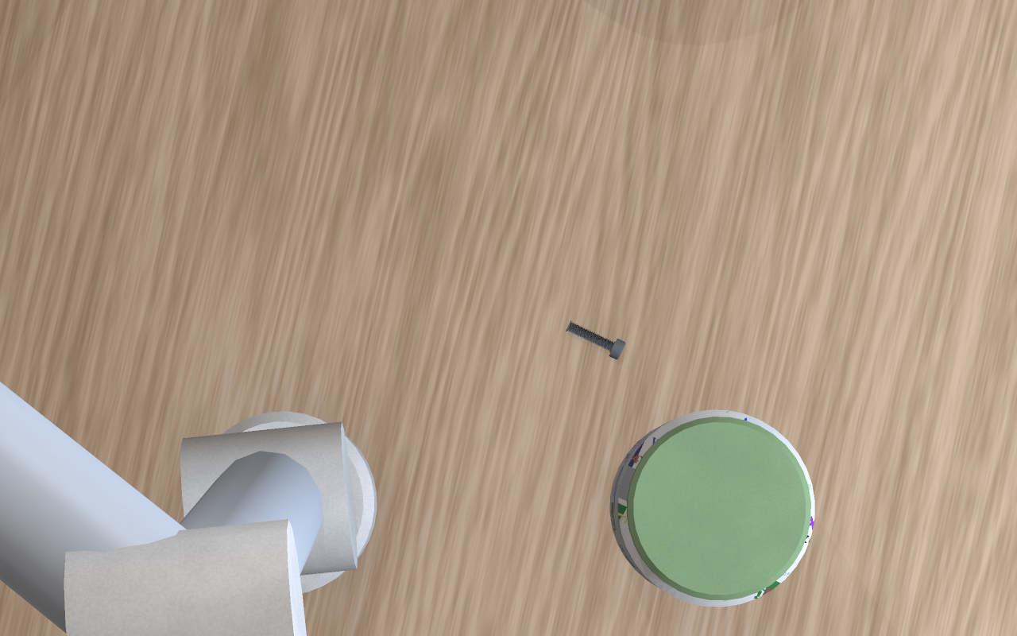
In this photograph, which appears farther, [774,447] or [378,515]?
[378,515]

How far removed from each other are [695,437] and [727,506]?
0.088 feet

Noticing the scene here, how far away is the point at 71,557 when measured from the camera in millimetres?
952

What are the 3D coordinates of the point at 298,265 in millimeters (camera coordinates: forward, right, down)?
(1436, -83, -20)

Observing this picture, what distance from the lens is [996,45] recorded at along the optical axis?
4.723 feet

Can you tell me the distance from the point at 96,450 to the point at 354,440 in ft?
0.333

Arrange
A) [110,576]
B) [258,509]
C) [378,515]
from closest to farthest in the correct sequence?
[110,576]
[258,509]
[378,515]

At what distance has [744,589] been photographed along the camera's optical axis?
50.58 inches

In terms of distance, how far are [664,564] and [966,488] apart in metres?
0.193

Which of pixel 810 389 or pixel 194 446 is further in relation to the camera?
pixel 810 389

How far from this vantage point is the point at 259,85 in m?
1.440

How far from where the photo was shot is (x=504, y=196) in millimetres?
1437

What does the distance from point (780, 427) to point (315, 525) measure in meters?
0.257

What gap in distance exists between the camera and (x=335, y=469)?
51.39 inches

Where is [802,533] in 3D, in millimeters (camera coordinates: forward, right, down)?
(1286, 104, 76)

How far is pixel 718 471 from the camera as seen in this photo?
4.221ft

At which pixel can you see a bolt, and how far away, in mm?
(596, 339), 1429 mm

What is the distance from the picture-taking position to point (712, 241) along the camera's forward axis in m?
1.436
